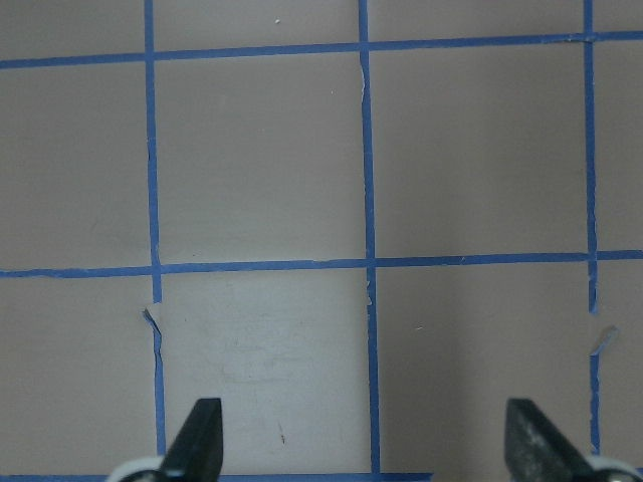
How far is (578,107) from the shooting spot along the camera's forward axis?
505 mm

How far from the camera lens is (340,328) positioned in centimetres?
51.9

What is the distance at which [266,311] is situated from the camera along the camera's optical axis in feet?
1.71

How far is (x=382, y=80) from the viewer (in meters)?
0.51

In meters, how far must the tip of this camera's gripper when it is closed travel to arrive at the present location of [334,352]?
0.36

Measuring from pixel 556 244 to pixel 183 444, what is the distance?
0.49m

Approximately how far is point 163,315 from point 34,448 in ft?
0.71

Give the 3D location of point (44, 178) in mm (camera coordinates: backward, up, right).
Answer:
(-527, 70, -320)

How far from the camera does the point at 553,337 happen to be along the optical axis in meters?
0.51

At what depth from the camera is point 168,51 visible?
520 mm

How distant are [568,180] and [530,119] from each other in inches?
3.05

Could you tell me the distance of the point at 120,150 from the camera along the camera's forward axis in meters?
0.52

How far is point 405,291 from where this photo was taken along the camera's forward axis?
1.691ft

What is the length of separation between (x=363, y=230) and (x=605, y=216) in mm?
265

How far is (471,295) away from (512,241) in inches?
2.94

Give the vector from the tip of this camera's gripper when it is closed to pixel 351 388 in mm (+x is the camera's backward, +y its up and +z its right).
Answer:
(-359, -107, 16)

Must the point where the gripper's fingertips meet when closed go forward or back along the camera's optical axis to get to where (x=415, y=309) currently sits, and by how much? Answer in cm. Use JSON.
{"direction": "forward", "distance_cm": 35.5}

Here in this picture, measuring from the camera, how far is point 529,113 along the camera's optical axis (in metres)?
0.51

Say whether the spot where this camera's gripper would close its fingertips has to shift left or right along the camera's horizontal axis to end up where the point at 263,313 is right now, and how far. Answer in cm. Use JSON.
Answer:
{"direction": "left", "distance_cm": 8.2}

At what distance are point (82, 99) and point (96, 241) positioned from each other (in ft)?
0.53

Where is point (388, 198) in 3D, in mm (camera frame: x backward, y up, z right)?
(-514, 46, 69)

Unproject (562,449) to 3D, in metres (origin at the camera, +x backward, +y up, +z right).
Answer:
(-0.114, -0.051, 0.058)
